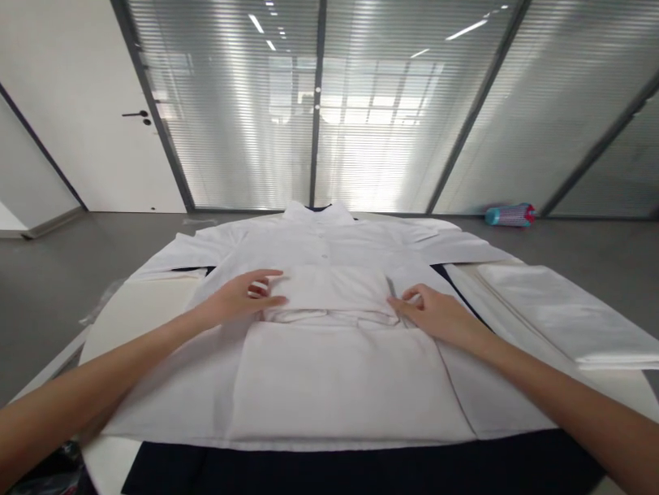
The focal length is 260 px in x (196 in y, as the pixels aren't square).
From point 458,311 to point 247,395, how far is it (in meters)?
0.277

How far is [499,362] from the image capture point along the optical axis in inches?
11.53

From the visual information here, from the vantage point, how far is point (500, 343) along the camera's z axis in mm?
296

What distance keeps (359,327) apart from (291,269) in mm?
167

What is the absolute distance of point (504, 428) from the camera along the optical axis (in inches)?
11.09

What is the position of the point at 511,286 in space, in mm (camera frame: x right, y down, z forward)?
(307, 87, 465)

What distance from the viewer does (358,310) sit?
15.35 inches

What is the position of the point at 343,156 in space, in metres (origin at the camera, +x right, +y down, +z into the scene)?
(0.215, -2.006, 4.353)

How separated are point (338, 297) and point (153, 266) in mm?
375

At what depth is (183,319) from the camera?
28.8cm

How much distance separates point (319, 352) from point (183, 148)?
3423 mm

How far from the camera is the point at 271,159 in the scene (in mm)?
4696

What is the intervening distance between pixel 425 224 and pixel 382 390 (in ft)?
1.702

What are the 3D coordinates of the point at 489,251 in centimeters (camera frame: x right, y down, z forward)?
(35.9, 1.3, 61.5)

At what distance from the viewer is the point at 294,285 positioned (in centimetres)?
40.5

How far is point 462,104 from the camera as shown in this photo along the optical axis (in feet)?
10.971

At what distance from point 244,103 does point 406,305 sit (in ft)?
13.755

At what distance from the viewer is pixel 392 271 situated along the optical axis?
52.1 cm
